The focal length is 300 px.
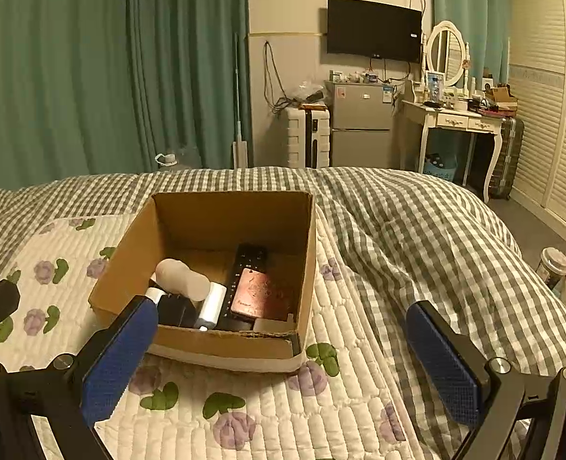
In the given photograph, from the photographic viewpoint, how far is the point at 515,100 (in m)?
1.587

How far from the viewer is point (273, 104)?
2038mm

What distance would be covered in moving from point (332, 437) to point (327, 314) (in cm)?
15.0

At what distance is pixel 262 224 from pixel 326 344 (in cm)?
17.4

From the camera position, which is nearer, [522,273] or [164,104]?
[522,273]

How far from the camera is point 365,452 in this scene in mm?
204

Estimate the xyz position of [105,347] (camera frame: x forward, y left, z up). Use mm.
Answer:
(69, 50, -34)

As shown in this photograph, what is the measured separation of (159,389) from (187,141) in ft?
7.102

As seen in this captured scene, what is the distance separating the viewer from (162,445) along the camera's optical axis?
0.217 meters

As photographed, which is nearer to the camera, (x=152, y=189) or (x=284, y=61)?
(x=152, y=189)

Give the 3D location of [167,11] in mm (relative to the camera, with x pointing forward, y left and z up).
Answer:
(1668, 877, 1625)

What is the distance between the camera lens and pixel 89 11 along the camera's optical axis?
111.3 centimetres

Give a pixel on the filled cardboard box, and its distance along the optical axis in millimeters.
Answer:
(206, 222), 402 millimeters

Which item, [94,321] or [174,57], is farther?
[174,57]

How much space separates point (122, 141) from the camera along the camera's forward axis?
1839mm

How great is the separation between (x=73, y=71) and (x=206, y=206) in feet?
4.898

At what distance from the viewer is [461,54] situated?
1707 mm

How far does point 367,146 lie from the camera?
1.841 metres
